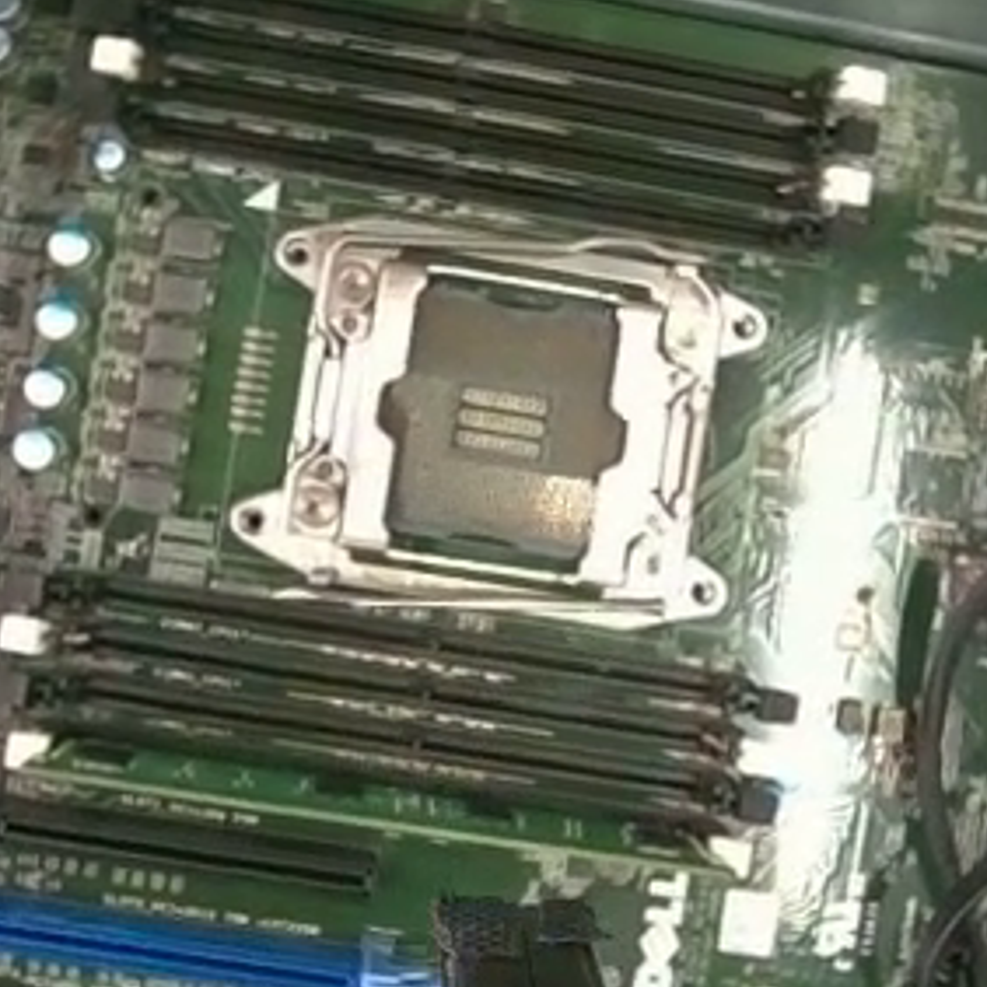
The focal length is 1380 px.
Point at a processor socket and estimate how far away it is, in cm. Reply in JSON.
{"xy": [505, 393], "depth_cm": 28.5}
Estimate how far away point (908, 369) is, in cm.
29.1
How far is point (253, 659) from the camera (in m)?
0.28
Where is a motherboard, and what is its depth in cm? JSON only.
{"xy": [351, 446], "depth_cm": 27.9}
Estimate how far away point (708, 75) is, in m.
0.29
